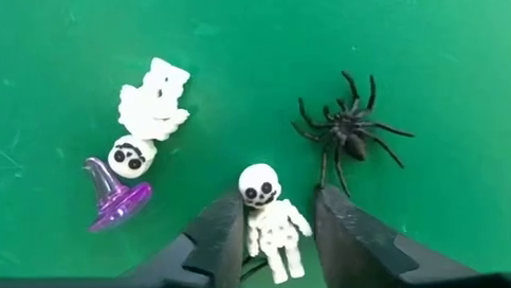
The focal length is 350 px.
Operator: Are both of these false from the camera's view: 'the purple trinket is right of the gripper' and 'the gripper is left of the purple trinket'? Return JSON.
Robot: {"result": "yes"}
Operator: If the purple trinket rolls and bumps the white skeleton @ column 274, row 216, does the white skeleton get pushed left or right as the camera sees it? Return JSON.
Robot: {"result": "right"}
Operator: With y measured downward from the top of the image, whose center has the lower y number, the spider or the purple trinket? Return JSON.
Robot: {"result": "the spider"}
